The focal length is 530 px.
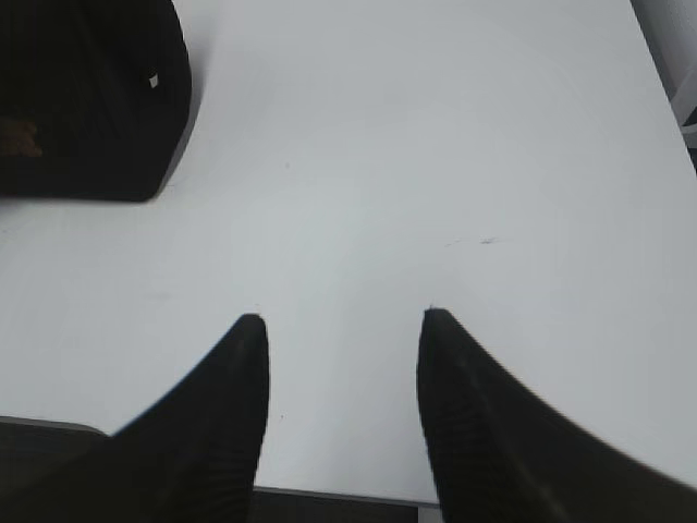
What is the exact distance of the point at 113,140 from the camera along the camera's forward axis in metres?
0.377

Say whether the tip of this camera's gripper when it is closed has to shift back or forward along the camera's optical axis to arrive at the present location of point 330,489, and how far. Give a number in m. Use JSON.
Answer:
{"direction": "forward", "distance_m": 0.175}

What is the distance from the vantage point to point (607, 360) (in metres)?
0.334

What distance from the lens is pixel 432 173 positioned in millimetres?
422

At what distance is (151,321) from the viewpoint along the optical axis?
35.2 cm

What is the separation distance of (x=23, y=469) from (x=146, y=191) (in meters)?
0.200

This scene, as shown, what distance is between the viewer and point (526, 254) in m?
0.379

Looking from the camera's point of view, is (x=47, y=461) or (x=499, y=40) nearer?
(x=47, y=461)

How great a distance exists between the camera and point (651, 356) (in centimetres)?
33.5

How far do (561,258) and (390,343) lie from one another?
0.138 metres

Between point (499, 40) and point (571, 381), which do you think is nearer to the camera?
point (571, 381)

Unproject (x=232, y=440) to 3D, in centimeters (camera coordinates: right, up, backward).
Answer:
(-1.8, -3.1, -8.4)

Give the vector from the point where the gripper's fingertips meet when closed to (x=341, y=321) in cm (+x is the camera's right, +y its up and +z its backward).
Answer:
(-0.5, -2.8, -23.1)

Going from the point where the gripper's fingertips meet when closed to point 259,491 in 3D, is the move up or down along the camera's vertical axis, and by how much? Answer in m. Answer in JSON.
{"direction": "down", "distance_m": 0.112}

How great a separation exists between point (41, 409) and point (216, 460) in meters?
0.308

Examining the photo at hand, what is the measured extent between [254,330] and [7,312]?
12.84 inches

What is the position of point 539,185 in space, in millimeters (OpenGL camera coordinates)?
(146, 43, -414)

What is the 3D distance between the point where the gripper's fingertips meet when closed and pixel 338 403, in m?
0.213

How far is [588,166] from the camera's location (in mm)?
425

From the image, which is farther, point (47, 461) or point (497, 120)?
point (497, 120)

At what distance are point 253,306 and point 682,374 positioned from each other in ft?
0.892

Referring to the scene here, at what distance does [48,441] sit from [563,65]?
495 millimetres

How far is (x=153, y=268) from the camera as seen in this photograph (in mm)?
375

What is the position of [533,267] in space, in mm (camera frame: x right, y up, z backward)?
(127, -18, -373)

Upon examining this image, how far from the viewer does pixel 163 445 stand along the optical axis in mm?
70
